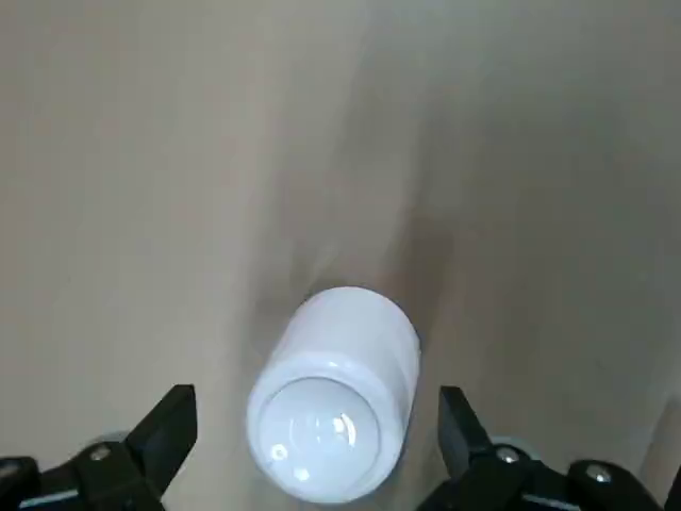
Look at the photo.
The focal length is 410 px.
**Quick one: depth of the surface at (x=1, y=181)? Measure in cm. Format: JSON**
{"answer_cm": 24}

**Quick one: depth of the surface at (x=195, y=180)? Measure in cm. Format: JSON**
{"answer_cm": 22}

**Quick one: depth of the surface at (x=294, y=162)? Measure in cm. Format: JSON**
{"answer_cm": 22}

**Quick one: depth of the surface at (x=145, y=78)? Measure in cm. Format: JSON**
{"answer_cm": 22}

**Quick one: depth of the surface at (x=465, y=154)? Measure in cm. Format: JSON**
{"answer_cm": 20}

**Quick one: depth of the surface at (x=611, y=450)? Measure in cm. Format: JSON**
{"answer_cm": 21}

